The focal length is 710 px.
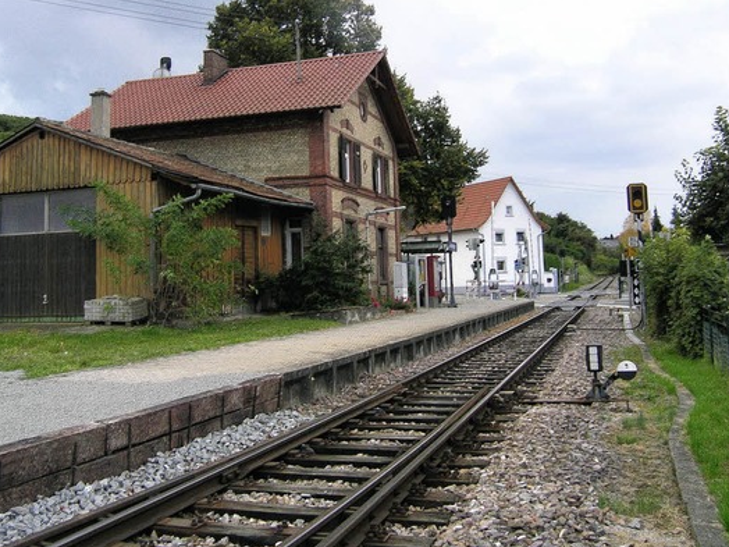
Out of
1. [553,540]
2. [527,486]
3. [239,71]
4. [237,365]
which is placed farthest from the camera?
[239,71]

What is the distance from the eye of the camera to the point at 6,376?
380 inches

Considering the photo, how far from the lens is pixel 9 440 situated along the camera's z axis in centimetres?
573

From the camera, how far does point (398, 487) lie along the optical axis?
5.11 m

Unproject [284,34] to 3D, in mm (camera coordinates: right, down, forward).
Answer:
(-4032, -12102, 36281)

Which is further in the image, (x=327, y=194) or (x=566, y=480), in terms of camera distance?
(x=327, y=194)

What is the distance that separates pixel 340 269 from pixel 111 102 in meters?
13.5

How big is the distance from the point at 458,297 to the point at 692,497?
42.6 metres

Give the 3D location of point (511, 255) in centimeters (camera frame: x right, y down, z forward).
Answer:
(1222, -151, 5878)

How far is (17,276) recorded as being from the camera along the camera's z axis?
18.7 m

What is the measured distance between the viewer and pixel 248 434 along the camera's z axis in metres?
7.48

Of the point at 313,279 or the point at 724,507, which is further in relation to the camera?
the point at 313,279

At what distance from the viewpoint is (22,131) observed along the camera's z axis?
1862 centimetres

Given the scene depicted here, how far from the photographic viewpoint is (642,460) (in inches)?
240

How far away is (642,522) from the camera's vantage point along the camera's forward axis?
14.8ft

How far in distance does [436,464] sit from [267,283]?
15701mm

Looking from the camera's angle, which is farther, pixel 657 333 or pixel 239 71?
pixel 239 71

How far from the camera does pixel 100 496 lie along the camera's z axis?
5.41 m

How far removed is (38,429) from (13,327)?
12.4 m

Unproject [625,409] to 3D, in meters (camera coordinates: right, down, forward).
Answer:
(3.08, 1.61, 8.28)

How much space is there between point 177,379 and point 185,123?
17.6 m

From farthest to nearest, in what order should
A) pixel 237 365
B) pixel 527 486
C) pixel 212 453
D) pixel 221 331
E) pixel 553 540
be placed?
pixel 221 331, pixel 237 365, pixel 212 453, pixel 527 486, pixel 553 540

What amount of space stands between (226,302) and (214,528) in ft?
46.6
